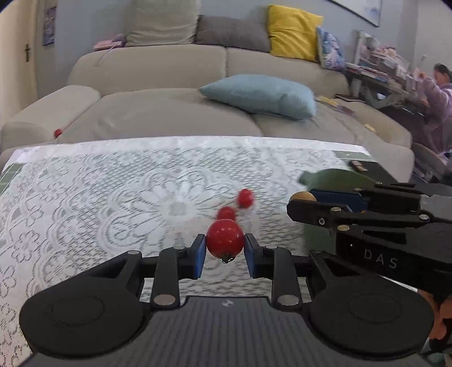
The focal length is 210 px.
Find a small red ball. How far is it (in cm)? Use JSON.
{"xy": [226, 211], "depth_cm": 30.0}
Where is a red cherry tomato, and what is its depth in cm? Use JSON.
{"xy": [225, 237], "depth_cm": 14.3}
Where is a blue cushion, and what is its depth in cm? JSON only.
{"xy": [262, 94], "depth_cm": 71.8}
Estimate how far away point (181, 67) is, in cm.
104.8
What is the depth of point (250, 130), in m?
0.666
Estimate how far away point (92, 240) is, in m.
0.251
